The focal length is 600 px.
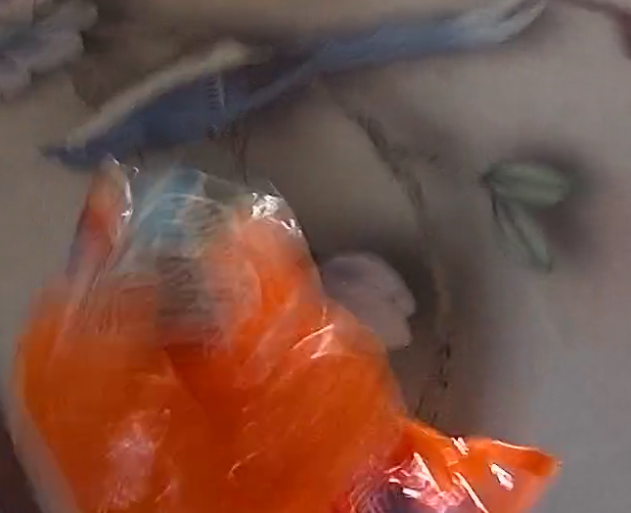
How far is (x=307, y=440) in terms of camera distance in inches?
3.66

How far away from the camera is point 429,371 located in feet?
0.49

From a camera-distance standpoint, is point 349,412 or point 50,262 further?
point 50,262

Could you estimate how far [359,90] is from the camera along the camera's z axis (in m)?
0.20

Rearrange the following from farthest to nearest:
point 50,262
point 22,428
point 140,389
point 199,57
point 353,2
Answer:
1. point 353,2
2. point 199,57
3. point 50,262
4. point 22,428
5. point 140,389

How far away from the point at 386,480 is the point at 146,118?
0.14 m

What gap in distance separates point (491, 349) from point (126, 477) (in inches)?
4.11

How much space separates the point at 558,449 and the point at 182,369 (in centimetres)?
10.5

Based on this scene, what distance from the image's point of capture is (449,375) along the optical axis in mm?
150

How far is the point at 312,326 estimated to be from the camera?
0.337 ft

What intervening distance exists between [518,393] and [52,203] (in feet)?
0.47

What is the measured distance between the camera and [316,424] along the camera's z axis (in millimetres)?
95

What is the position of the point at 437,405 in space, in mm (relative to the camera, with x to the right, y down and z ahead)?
(31, 37, 146)

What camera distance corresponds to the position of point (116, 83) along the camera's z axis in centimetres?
19.3

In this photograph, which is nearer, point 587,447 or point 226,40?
point 587,447

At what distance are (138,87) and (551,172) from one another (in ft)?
0.45

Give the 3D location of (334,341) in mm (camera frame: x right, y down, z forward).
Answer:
(3, 15, 103)

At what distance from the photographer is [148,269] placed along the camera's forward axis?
0.307 ft

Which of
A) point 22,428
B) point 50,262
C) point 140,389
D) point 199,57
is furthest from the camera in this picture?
point 199,57

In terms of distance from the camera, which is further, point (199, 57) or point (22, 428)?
point (199, 57)

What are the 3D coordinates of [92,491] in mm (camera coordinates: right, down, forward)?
(-34, 35, 82)

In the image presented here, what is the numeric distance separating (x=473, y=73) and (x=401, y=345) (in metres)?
0.11

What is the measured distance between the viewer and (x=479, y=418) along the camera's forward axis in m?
0.14
